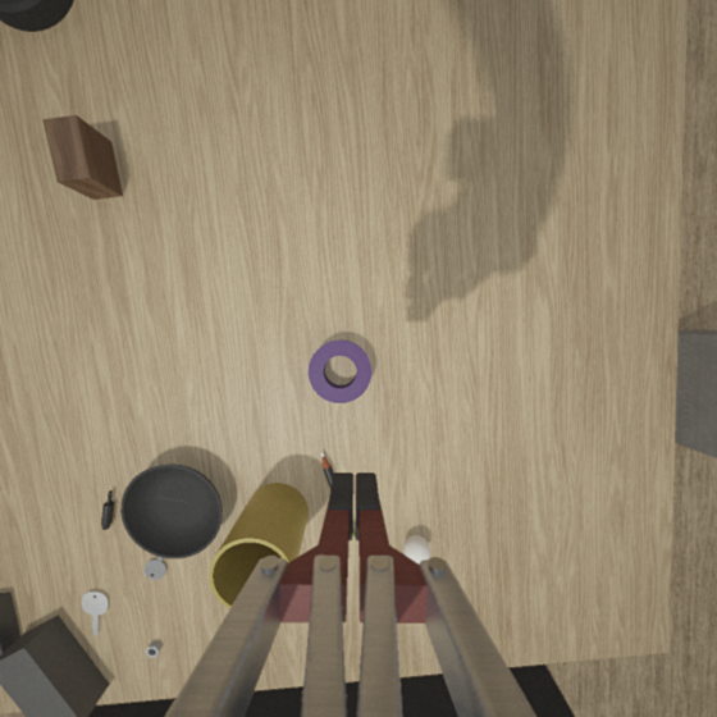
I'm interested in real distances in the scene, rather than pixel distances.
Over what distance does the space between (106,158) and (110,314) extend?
0.464ft

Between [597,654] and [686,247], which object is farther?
[686,247]

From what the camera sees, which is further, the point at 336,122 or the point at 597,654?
the point at 597,654

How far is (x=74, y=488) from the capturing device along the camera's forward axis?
0.315 m

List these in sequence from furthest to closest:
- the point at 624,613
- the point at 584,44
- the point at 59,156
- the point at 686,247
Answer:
the point at 686,247, the point at 624,613, the point at 584,44, the point at 59,156

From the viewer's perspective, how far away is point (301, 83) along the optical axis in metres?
0.277

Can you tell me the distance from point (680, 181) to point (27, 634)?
2.699 ft

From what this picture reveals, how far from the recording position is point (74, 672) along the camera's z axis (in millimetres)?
319

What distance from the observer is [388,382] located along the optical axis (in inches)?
12.11

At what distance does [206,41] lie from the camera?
0.272 m

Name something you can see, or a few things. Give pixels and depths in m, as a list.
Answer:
- plug (108,512): 0.310 m
- nut (154,648): 0.329 m
- key (155,569): 0.323 m
- block (82,158): 0.247 m
- bowl (172,511): 0.315 m
- bulb (416,548): 0.303 m

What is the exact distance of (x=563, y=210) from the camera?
11.49 inches

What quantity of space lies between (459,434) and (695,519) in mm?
1566

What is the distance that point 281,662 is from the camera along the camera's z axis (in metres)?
0.340

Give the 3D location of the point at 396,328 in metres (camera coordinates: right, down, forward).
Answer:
(0.038, -0.030, 0.302)

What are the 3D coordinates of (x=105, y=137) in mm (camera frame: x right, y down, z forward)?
(-231, -202, 272)

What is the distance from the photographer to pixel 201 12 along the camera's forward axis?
26.9cm

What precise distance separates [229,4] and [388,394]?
38.8 centimetres
